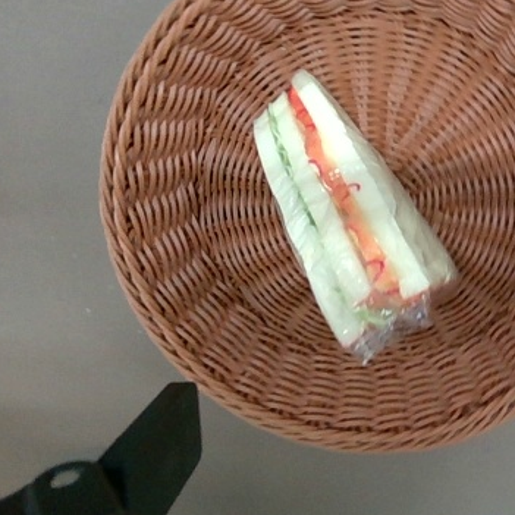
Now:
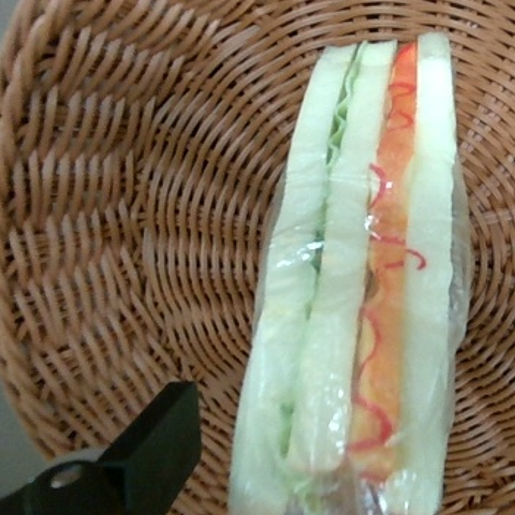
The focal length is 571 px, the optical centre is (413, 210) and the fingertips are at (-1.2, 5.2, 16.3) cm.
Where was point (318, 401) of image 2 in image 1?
[348, 275]
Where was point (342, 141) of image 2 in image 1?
[289, 160]
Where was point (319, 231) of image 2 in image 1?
[303, 207]
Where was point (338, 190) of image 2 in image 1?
[300, 183]
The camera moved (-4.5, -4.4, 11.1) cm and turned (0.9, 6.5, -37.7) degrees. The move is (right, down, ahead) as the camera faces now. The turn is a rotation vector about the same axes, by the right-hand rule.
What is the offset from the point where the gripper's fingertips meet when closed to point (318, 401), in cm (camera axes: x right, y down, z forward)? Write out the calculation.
In image 1: (348, 275)
Lens distortion: small
Without the rotation = (348, 275) rotated by (-0.9, -6.5, 37.7) degrees = (256, 209)
Disparity in y = 209 − 401 = -192 px
Pixels from centre = 209 − 210 = -1 px
Depth = (focal length × move down − pixels from centre × move ahead) ÷ disparity = (571 × (-4.4) − (-1) × 11.1) ÷ (-192) = (-2512.4 − (-11.1)) ÷ (-192) = -2501.3 ÷ (-192) = 13.0 cm
Right of the camera = (x − centre x) × depth ÷ focal length = (318 − 413) × 13.0 ÷ 571 = -2.2 cm
Down from the camera = (y − centre y) × depth ÷ focal length = (401 − 210) × 13.0 ÷ 571 = 4.3 cm
Offset = (right, down, depth) − fingertips = (-2.2, 4.3, 13.0) − (-1.2, 5.2, 16.3) = (-1.0, -0.9, -3.3) cm
Is that point where the fingertips would close? maybe
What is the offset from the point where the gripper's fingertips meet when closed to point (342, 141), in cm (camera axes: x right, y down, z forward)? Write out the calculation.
In image 1: (289, 160)
Lens distortion: small
Without the rotation = (289, 160) rotated by (-0.9, -6.5, 37.7) degrees = (280, 79)
Disparity in x = 280 − 342 = -62 px
Pixels from centre = 280 − 413 = -133 px
Depth = (focal length × move right − pixels from centre × move ahead) ÷ disparity = (571 × (-4.5) − (-133) × 11.1) ÷ (-62) = (-2569.5 − (-1476.3)) ÷ (-62) = -1093.2 ÷ (-62) = 17.6 cm
Right of the camera = (x − centre x) × depth ÷ focal length = (342 − 413) × 17.6 ÷ 571 = -2.2 cm
Down from the camera = (y − centre y) × depth ÷ focal length = (141 − 210) × 17.6 ÷ 571 = -2.1 cm
Offset = (right, down, depth) − fingertips = (-2.2, -2.1, 17.6) − (-1.2, 5.2, 16.3) = (-1.0, -7.3, 1.3) cm
Is that point where the fingertips would close? no
